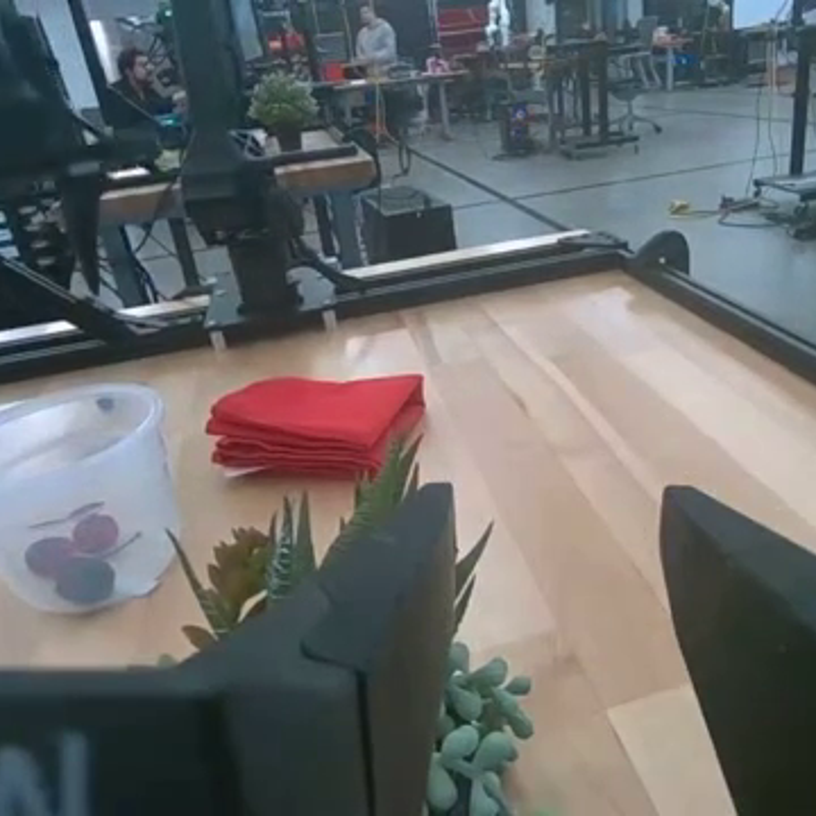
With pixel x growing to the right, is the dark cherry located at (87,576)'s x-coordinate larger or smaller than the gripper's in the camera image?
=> smaller
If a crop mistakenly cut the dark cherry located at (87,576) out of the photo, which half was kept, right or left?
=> right
